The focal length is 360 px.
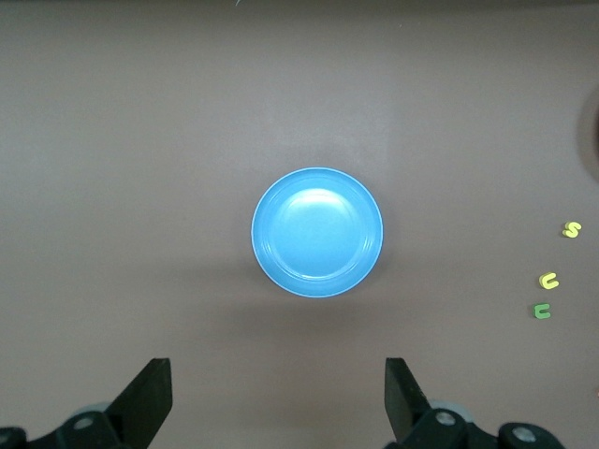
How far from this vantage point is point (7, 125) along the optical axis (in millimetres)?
555

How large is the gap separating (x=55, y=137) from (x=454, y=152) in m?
0.617

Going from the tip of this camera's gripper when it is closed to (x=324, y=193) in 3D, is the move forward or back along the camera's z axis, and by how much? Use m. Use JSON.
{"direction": "forward", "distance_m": 0.395}

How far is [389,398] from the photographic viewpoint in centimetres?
14.2

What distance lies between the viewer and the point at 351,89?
0.548 m

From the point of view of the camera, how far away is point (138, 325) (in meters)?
0.586

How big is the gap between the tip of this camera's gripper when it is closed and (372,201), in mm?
408

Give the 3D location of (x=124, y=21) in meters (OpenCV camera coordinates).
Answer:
(-0.266, -0.310, 0.539)

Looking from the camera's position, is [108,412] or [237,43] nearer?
[108,412]

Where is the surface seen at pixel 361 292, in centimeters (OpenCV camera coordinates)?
(9.5, 10.2, 57.9)

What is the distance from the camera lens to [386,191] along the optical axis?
1.847 feet

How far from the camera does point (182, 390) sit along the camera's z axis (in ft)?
1.956

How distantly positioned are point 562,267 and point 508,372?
0.193 meters

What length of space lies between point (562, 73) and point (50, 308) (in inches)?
34.78

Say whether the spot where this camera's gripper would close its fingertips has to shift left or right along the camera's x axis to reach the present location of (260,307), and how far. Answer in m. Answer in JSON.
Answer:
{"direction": "left", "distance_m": 0.057}

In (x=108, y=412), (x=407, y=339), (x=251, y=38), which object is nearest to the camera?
(x=108, y=412)

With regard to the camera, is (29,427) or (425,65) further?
(29,427)

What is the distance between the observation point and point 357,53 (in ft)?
1.781

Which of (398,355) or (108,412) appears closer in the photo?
(108,412)

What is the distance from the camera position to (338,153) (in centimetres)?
55.8

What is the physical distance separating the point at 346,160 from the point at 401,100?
0.399 ft

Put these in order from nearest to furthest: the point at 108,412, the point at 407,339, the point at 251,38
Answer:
the point at 108,412 < the point at 251,38 < the point at 407,339

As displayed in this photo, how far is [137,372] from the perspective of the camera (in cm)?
59.4

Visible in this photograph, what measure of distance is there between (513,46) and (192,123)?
0.499 metres

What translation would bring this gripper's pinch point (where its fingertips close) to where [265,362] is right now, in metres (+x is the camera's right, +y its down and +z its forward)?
(-0.050, 0.156, 0.427)

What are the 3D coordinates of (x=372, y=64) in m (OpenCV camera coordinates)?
(0.105, -0.248, 0.544)

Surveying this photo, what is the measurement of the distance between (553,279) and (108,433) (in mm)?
657
